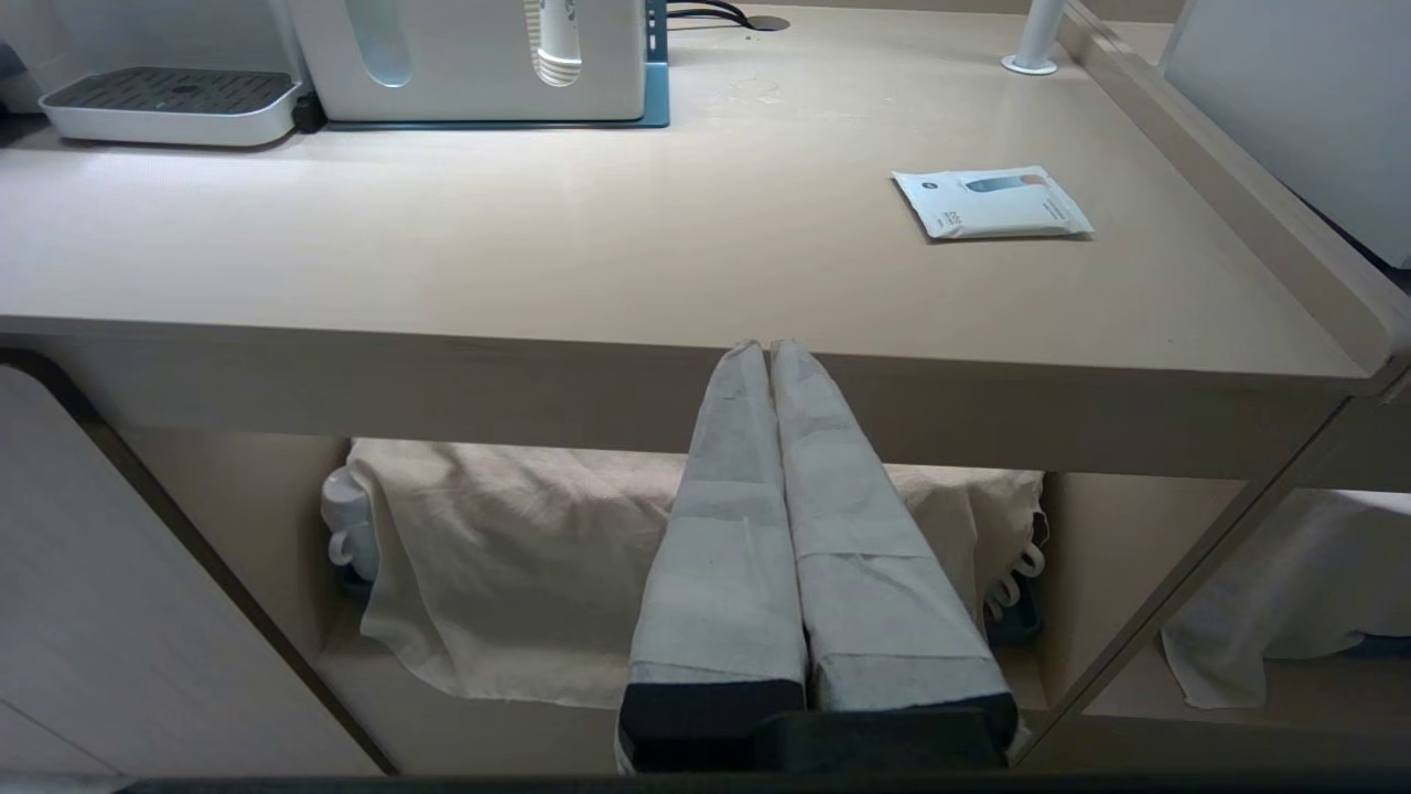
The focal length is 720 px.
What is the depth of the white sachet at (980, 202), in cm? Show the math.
True size ≈ 11.9 cm
Edges: (911, 204), (1071, 200)
Size in the image = sqrt((1071 - 911)^2 + (204 - 200)^2) = 160 px
Depth = focal length * true size / size in the image = 720 * 11.9 / 160 = 53.5 cm
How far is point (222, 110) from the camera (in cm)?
57.8
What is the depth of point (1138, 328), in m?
0.438
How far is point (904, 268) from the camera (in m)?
0.480
